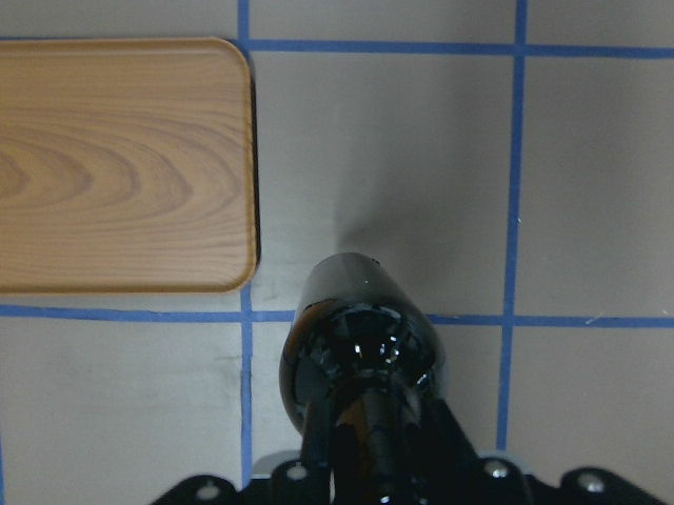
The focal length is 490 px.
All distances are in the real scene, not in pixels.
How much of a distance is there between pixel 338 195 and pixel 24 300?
30.6 centimetres

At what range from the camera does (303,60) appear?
1.402 feet

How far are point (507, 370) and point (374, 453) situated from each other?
36.6 centimetres

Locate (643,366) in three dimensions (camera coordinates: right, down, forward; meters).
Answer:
(0.284, 0.108, 0.456)

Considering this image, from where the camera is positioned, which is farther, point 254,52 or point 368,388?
point 254,52

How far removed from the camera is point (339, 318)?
193 millimetres

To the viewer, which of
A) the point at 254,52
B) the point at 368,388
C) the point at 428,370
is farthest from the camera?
the point at 254,52

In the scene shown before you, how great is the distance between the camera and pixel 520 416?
0.461m

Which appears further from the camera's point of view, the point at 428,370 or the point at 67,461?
the point at 67,461

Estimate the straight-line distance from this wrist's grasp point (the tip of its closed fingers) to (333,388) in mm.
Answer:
23

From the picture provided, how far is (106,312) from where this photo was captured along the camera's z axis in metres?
0.451

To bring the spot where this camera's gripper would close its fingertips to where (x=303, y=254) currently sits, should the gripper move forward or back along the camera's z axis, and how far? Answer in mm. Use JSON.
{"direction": "forward", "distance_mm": 285}

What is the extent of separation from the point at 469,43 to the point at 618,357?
31.9 cm

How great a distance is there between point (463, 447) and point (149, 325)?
388 millimetres

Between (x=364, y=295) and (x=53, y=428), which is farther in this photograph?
(x=53, y=428)

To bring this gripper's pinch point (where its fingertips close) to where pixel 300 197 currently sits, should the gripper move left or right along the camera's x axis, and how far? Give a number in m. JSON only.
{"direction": "left", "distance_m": 0.049}

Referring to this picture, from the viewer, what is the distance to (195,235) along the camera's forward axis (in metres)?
0.440

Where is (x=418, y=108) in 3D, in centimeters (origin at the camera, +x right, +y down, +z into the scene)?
(6.8, -12.7, 43.2)

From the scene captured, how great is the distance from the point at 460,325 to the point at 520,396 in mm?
90

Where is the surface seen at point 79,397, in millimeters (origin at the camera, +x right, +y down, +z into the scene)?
(-248, 138, 459)

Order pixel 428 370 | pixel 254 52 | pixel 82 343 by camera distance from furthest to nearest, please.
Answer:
pixel 82 343
pixel 254 52
pixel 428 370

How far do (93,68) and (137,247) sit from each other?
0.528 feet

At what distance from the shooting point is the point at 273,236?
1.455 ft

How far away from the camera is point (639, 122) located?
0.433m

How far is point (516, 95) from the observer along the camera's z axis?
43.1 cm

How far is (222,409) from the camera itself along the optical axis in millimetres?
460

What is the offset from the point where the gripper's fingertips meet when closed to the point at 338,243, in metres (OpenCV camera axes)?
(-0.015, -0.066, 0.284)
